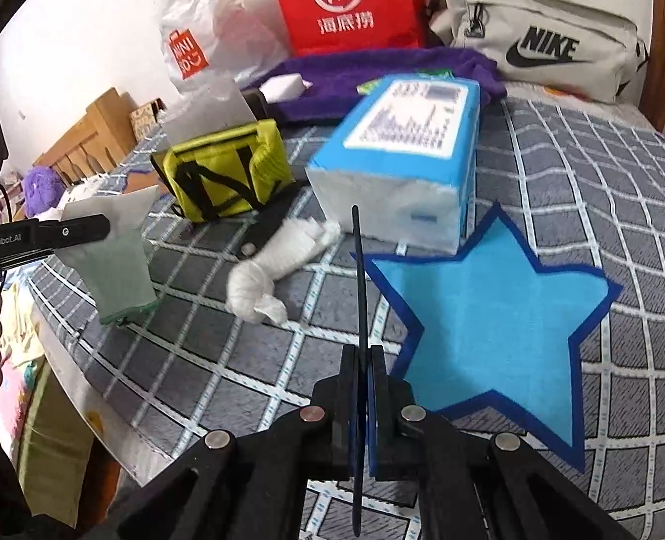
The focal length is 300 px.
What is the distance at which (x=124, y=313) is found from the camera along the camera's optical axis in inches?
7.17

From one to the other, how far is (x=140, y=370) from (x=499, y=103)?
1.432 feet

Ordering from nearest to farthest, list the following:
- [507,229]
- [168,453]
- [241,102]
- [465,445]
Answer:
[465,445]
[168,453]
[507,229]
[241,102]

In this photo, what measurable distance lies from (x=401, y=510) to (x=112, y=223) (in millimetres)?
242

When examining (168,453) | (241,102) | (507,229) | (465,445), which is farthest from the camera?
(241,102)

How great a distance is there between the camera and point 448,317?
0.489ft

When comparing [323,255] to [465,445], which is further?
[323,255]

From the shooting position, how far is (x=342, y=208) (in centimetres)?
18.5

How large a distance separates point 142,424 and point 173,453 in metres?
0.03

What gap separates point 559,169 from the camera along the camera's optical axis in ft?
0.59

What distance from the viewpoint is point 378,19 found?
1.147ft

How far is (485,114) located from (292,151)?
21.5 centimetres

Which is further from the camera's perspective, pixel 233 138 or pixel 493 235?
pixel 233 138

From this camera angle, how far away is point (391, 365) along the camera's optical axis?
0.472 ft

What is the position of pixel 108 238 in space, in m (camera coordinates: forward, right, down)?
(0.174, -0.163, -0.023)

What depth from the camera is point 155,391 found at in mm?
163

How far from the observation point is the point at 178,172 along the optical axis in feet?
0.70

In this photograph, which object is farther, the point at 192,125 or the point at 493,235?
the point at 192,125

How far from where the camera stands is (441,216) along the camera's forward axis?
0.15 meters

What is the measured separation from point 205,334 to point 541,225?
0.24 metres

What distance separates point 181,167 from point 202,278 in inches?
3.61

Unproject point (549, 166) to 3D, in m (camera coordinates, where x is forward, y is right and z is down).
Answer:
(0.188, 0.172, -0.086)

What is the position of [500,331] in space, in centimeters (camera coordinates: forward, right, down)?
(13.5, 8.5, 3.1)
